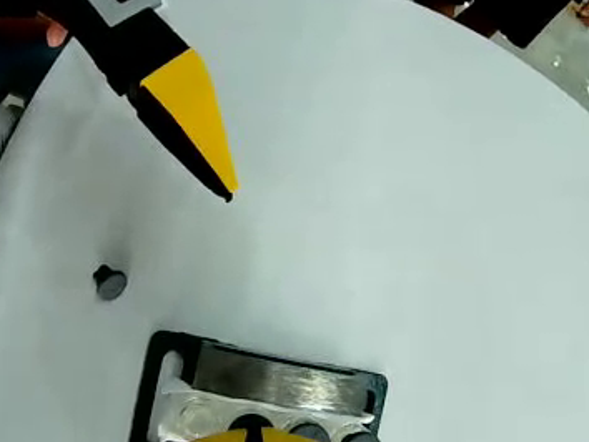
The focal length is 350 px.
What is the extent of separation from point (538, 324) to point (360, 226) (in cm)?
18.1

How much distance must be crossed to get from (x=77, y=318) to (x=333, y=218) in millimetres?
168

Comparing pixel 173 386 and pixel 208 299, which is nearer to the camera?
pixel 173 386

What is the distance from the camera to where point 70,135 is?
0.674 ft

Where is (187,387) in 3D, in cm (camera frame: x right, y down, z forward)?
(-4.5, 7.1, 13.3)

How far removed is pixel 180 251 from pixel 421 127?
0.675ft

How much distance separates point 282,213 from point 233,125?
2.79 inches

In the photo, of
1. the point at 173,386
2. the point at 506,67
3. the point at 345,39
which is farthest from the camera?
the point at 506,67

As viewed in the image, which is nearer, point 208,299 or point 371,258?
point 208,299

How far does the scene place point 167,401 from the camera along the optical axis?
0.428 ft

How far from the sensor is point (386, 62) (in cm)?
28.4

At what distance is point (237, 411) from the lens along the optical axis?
0.13 m

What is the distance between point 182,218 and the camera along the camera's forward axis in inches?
7.94

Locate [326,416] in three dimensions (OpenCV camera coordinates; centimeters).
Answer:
(1.6, 8.4, 13.5)

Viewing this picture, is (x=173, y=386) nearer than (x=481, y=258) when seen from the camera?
Yes

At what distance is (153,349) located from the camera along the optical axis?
6.63 inches

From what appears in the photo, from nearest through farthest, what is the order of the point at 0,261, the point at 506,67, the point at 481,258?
the point at 0,261
the point at 481,258
the point at 506,67

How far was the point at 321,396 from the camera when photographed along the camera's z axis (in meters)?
0.14

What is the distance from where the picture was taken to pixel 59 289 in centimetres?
17.2

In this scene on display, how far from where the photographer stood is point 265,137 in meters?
0.23

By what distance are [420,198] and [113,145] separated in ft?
0.70

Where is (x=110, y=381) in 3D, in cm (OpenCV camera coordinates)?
(-10.2, 8.9, 16.2)

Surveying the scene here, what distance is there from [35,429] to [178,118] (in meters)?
0.20
